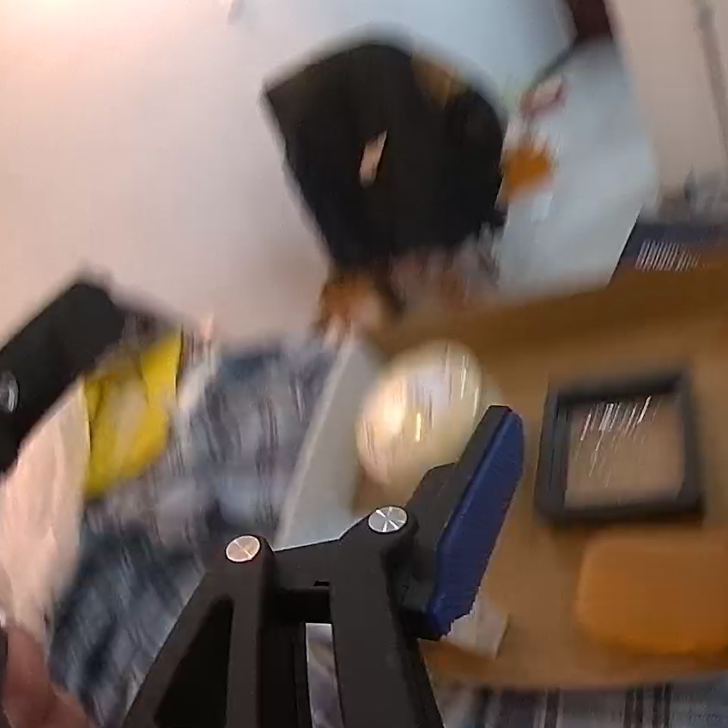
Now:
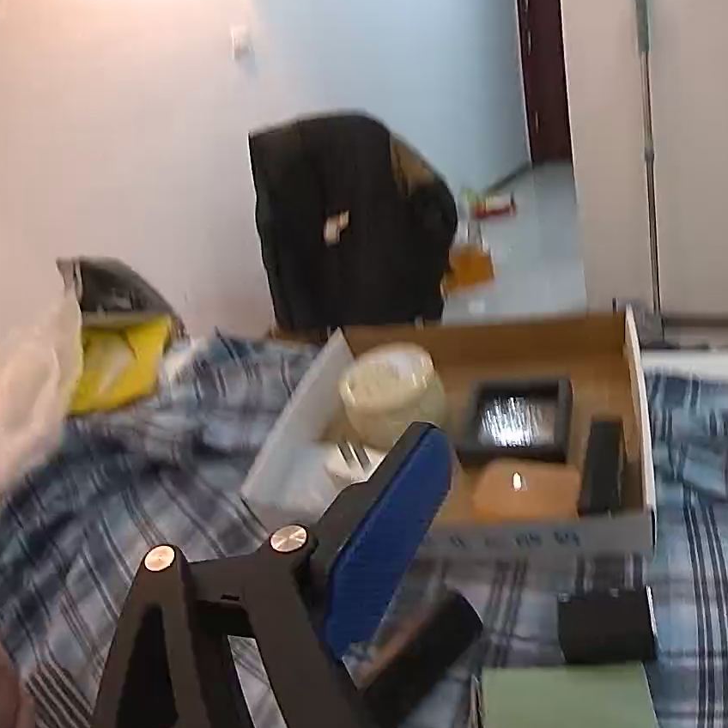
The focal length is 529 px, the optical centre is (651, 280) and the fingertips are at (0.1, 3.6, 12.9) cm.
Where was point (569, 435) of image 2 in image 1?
[703, 469]
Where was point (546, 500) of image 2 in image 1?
[688, 611]
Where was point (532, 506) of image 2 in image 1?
[669, 624]
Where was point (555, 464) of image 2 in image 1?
[690, 529]
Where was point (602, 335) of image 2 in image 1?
[719, 279]
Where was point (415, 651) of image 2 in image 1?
out of view
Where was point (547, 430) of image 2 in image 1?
[668, 458]
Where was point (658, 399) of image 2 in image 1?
out of view
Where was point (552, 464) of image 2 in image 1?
[685, 530]
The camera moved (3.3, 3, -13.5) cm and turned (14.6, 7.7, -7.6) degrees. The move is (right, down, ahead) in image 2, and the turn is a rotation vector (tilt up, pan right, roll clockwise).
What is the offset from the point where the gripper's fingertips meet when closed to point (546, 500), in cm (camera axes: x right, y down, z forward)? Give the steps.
Match in image 1: (688, 611)
Lens distortion: large, but it mostly cancels out here
With the camera's turn undone = (688, 611) rotated by (-14.6, -7.7, 7.6) degrees = (552, 840)
Parallax in y = 840 - 500 = 340 px
Pixels from centre = 840 - 280 = 560 px
Depth = (focal length * move down - pixels from centre * move ahead) / parallax = (529 * 3 - 560 * (-13.5)) / 340 = (1587 - (-7560)) / 340 = 9147 / 340 = 26.9 cm
Right of the camera ~ -5.8 cm
Down from the camera ~ 12.1 cm
From the fingertips = (right, down, depth) - fingertips = (-5.8, 12.1, 26.9) - (0.1, 3.6, 12.9) = (-5.9, 8.5, 14.0) cm
Would closing now pinch that exact spot? no
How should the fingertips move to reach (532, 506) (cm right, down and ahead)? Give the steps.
Match in image 1: (669, 624)
Lens distortion: large, but it mostly cancels out here
With the camera's turn undone = (669, 624) rotated by (-14.6, -7.7, 7.6) degrees = (525, 860)
Parallax in y = 860 - 506 = 354 px
Pixels from centre = 860 - 280 = 580 px
Depth = (focal length * move down - pixels from centre * move ahead) / parallax = (529 * 3 - 580 * (-13.5)) / 354 = (1587 - (-7830)) / 354 = 9417 / 354 = 26.6 cm
Right of the camera ~ -6.5 cm
Down from the camera ~ 12.4 cm
From the fingertips = (right, down, depth) - fingertips = (-6.5, 12.4, 26.6) - (0.1, 3.6, 12.9) = (-6.6, 8.8, 13.7) cm
Would closing now pinch that exact spot? no
